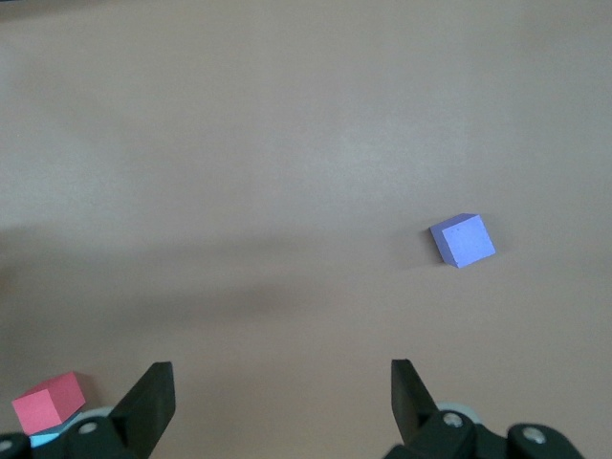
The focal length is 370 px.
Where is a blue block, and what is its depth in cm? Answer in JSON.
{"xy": [462, 238], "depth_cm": 52.1}
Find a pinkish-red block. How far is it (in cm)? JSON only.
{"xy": [55, 399], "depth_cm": 56.4}
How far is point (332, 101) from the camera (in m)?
0.564
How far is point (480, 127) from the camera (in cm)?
56.3
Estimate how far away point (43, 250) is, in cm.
59.9
